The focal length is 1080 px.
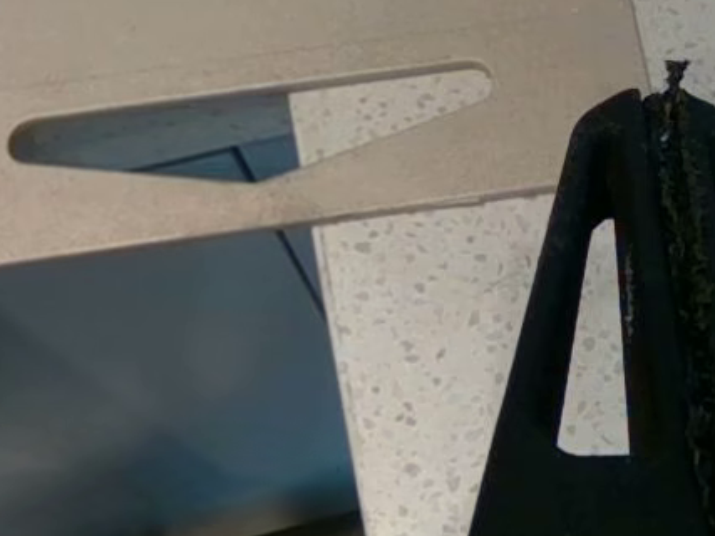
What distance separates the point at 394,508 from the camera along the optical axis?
0.29 metres

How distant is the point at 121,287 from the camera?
0.49 m

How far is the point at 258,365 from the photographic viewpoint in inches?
24.31

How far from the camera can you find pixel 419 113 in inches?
13.07

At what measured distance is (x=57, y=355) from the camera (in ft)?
1.81

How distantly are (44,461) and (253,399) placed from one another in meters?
0.13

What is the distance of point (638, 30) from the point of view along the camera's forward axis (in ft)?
1.05

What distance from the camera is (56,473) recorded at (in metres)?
0.73

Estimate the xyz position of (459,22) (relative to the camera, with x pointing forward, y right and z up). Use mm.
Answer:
(335, 32, 77)

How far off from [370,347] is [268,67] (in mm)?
98

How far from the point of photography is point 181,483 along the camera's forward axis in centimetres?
81.2

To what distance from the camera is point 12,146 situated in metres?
0.36

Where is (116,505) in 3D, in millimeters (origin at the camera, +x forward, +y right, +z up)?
(831, -165, -165)

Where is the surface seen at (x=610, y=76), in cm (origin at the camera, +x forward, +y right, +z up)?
(31.4, 7.5, 5.7)
